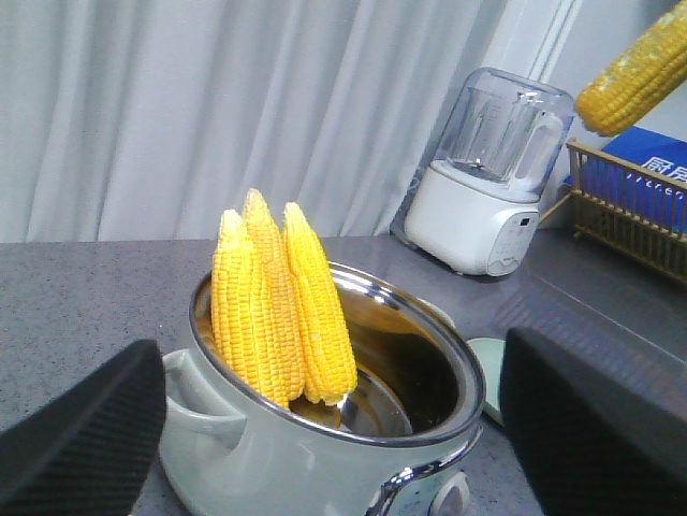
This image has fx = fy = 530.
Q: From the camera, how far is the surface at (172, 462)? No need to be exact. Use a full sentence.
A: In camera coordinates, the surface at (172, 462) has a depth of 0.36 m.
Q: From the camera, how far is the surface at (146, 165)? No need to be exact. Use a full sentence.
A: In camera coordinates, the surface at (146, 165) has a depth of 0.69 m.
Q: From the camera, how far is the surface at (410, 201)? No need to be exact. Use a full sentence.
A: In camera coordinates, the surface at (410, 201) has a depth of 1.04 m.
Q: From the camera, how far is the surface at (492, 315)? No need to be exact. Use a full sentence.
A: In camera coordinates, the surface at (492, 315) has a depth of 0.91 m.
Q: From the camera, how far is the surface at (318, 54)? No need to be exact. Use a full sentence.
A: In camera coordinates, the surface at (318, 54) has a depth of 0.79 m.
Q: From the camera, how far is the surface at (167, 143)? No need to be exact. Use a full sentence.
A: In camera coordinates, the surface at (167, 143) has a depth of 0.69 m.
